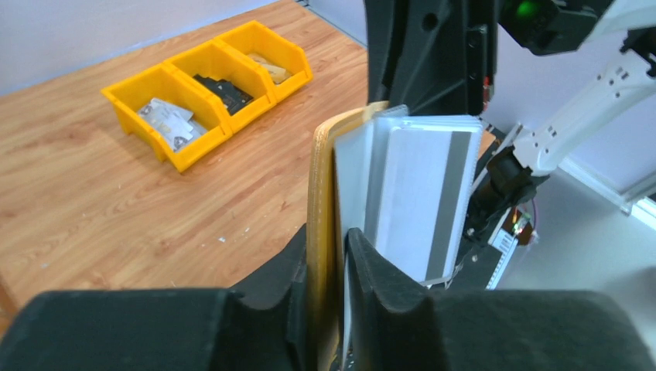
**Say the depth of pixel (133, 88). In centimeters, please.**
57.7 centimeters

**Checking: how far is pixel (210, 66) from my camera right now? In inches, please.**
27.3 inches

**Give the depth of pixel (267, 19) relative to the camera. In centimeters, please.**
88.8 centimeters

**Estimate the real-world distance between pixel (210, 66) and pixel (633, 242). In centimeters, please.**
96.7 centimeters

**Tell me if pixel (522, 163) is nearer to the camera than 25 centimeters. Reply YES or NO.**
NO

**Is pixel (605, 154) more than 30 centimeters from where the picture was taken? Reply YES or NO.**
YES

